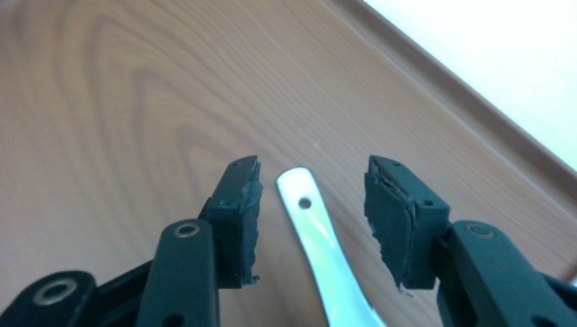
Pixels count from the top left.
the metal utensil at (320, 251) z-depth (mm): 135
measured depth of the spot at pixel (113, 247) (mm): 145
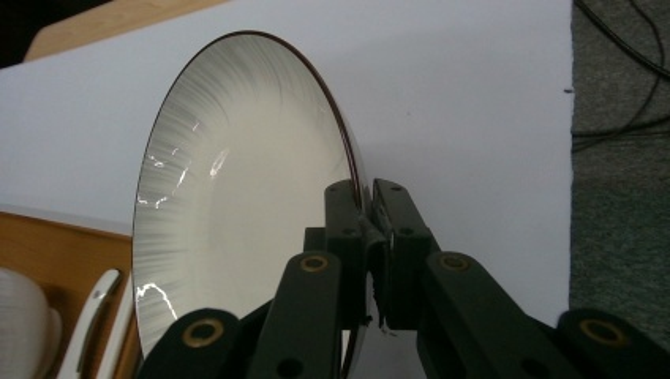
the white plate at (237, 196) z-depth (mm): 188
measured depth of the spot at pixel (492, 201) (mm): 161
